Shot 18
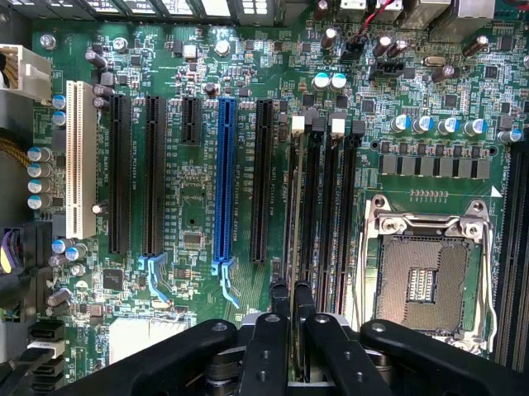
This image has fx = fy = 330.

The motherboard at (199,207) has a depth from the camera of 190 millimeters.
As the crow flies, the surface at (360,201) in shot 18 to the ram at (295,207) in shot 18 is 38 millimeters.
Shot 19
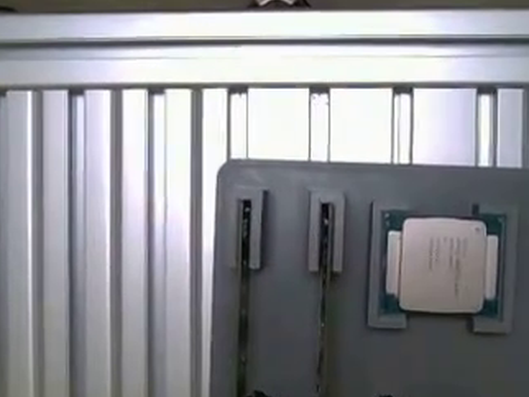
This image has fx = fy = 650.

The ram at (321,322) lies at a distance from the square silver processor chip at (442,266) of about 60 millimeters.
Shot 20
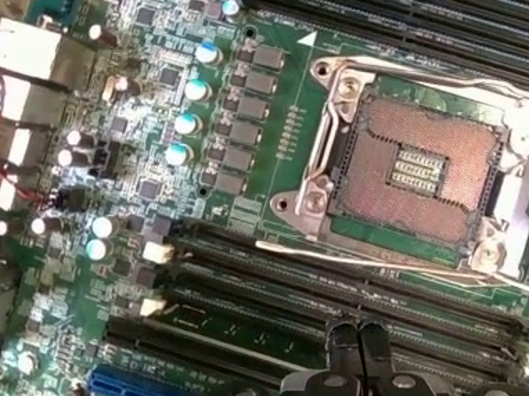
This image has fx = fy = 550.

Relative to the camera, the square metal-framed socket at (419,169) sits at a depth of 209 millimeters.
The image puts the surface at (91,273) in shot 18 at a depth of 195 millimeters.
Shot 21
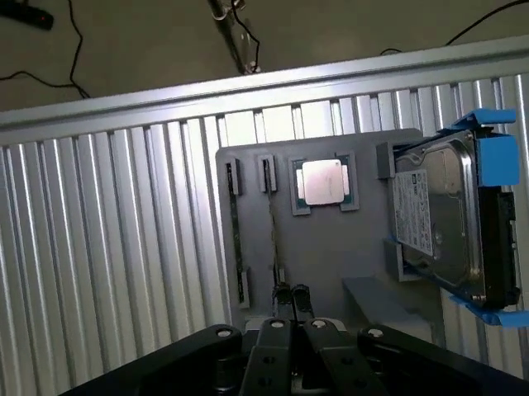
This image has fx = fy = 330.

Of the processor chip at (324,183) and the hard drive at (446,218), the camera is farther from the processor chip.
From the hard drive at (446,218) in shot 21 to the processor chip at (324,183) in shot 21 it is 126 millimeters.
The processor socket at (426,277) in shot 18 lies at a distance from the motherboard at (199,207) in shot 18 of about 137 millimeters.
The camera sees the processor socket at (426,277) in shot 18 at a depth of 186 millimeters.
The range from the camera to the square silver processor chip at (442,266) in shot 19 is 284 millimeters.
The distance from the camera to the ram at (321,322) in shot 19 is 296 millimeters.
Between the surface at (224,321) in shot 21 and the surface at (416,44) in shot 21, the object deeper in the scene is the surface at (416,44) in shot 21.
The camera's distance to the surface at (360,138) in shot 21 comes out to 320 millimeters.
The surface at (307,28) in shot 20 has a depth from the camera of 214 millimeters.
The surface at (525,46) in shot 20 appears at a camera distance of 199 millimeters.
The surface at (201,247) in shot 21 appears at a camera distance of 342 millimeters.
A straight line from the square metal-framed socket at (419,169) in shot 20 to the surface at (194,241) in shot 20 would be 92 millimeters long.
